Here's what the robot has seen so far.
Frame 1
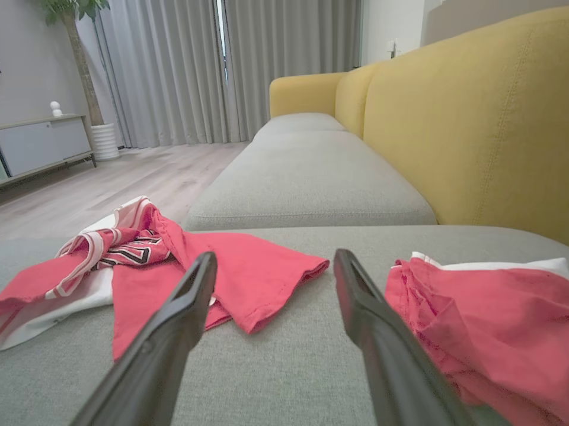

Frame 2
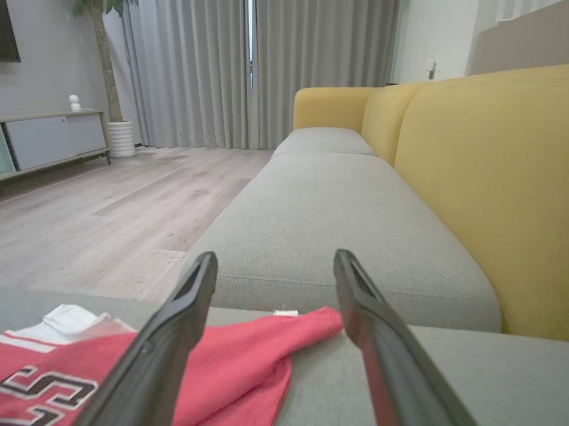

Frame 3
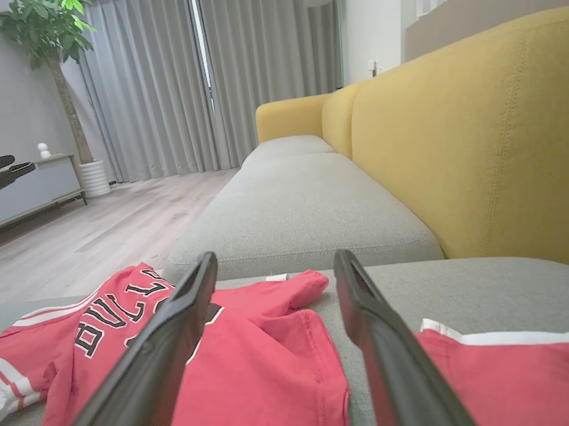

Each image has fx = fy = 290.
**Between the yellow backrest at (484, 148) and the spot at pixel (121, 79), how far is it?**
391 centimeters.

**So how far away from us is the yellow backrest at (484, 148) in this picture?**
48 centimeters.

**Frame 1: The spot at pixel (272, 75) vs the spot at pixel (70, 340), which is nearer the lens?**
The spot at pixel (70, 340).

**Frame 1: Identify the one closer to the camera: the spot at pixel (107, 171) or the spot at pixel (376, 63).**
The spot at pixel (376, 63).

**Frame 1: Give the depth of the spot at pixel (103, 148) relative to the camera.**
300 centimeters.

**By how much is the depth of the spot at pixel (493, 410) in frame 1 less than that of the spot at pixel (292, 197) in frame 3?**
59 centimeters.

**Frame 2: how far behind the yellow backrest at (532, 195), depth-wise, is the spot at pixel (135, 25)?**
279 centimeters.

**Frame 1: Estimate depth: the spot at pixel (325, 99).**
264 centimeters.

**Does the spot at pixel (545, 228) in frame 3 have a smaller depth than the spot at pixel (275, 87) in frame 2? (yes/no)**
Yes.

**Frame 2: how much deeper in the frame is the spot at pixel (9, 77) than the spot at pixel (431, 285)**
164 centimeters.

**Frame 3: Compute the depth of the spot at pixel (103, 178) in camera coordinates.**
301 centimeters.

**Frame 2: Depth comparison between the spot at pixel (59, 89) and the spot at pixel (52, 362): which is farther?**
The spot at pixel (59, 89).

